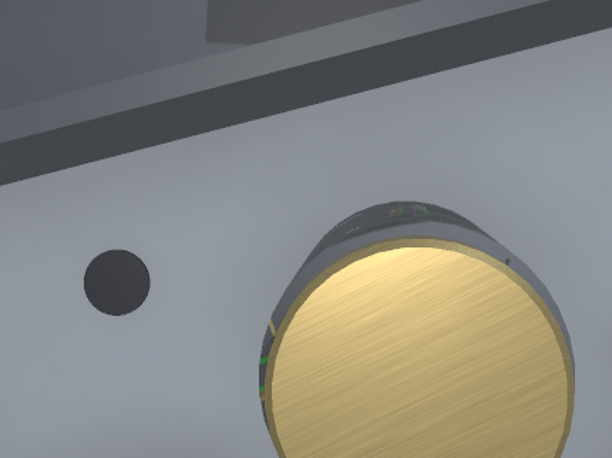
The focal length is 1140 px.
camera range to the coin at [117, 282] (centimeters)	43.0
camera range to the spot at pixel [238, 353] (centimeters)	43.1
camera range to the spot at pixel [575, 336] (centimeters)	42.2
